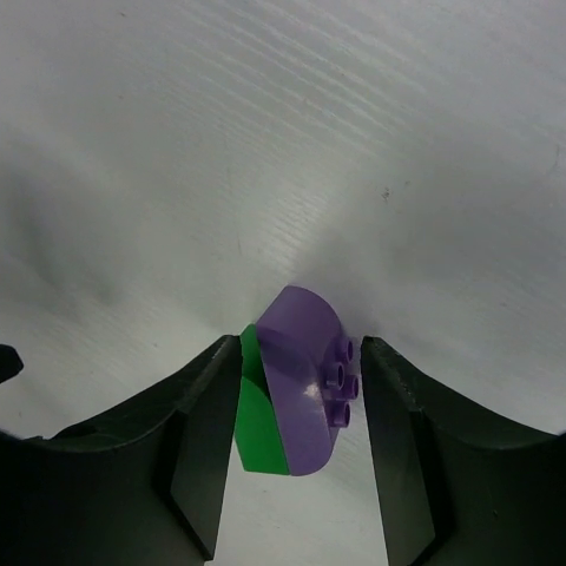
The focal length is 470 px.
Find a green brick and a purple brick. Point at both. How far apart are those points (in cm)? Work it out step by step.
Green brick: pixel (252, 435), depth: about 16.8 cm
Purple brick: pixel (303, 382), depth: about 15.0 cm
Difference across the image: about 2.9 cm
Depth difference = 16.8 - 15.0 = 1.8 cm
Total distance = sqrt(difference across the image^2 + depth difference^2) = sqrt(2.9^2 + 1.8^2) = 3.4 cm
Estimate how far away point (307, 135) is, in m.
0.151
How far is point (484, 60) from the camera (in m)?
0.128
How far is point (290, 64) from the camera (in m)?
0.144
